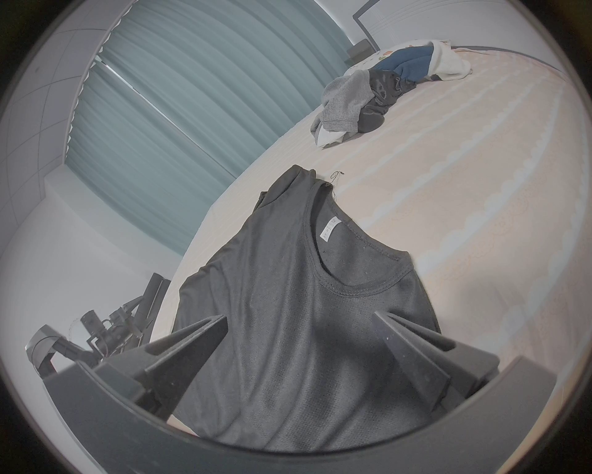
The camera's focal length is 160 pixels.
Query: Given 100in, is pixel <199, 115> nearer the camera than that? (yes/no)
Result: yes
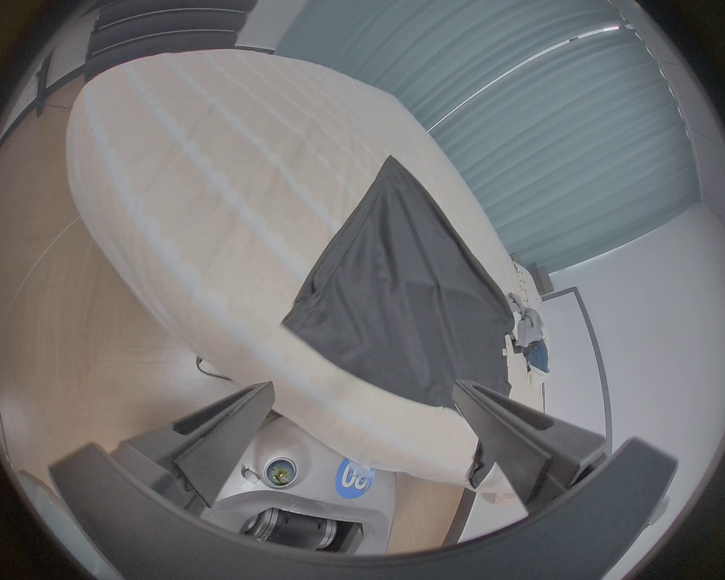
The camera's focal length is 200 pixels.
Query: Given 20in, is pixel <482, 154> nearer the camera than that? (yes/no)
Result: no
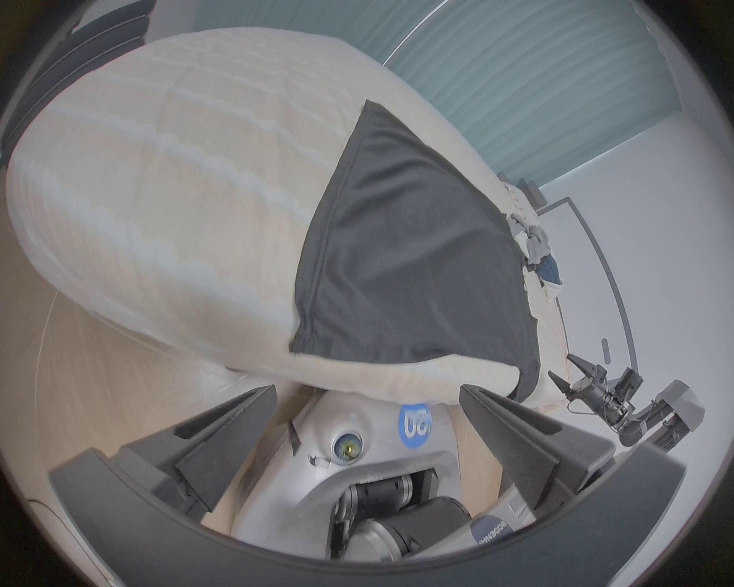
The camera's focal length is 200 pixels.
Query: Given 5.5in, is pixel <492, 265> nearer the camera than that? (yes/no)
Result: no
